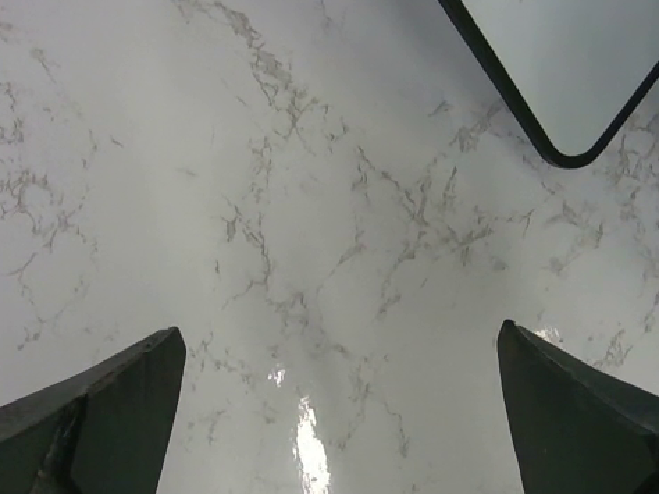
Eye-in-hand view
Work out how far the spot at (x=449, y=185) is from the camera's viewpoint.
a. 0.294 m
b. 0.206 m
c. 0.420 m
a
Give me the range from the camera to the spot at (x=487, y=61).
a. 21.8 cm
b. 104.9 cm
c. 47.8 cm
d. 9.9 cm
a
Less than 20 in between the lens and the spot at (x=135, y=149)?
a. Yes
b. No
a
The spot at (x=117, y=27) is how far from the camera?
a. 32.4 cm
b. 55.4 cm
a
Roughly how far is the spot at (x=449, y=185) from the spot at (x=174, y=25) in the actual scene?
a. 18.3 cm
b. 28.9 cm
a
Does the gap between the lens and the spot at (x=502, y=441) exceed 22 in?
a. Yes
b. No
b
